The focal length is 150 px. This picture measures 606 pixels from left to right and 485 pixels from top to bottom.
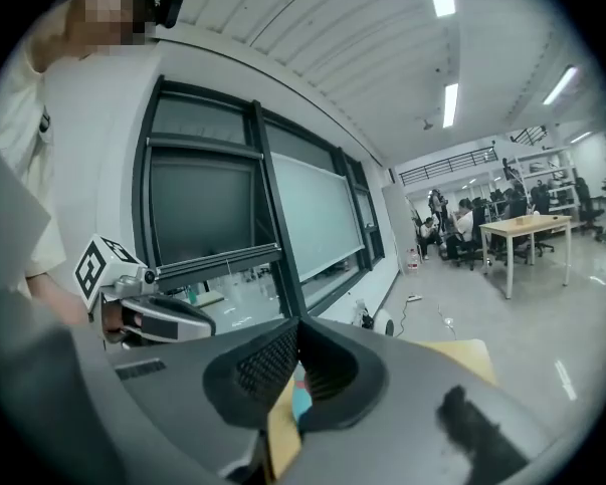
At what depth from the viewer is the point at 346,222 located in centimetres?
224.8

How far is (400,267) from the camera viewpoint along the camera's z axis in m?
2.85

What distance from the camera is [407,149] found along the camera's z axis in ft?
10.39

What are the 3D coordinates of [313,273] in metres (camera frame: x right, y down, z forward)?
(0.105, 0.323, 1.544)

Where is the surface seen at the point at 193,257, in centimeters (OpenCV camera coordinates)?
(-78.3, 10.7, 93.8)

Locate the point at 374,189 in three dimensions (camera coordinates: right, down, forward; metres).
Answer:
(1.582, -1.181, 3.093)

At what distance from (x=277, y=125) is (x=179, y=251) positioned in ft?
5.63

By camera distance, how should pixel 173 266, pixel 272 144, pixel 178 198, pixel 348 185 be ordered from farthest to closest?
pixel 348 185, pixel 272 144, pixel 178 198, pixel 173 266

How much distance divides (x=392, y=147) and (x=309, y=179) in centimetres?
295.9

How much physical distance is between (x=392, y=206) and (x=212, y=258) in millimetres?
3270

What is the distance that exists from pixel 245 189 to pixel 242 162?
0.23m

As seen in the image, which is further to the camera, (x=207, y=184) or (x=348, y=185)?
(x=348, y=185)

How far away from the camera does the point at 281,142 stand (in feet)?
5.27

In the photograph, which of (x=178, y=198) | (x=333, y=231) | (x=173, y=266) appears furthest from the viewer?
(x=333, y=231)

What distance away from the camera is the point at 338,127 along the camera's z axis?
197.1 centimetres

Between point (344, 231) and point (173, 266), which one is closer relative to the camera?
point (173, 266)

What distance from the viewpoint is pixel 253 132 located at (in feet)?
3.99

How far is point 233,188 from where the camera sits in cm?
113.6

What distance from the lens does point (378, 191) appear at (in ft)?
9.97

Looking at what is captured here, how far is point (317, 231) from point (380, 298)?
128.9 cm

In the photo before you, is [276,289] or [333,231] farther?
[333,231]

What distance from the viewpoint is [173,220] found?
0.82 meters

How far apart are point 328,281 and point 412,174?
6.96 m
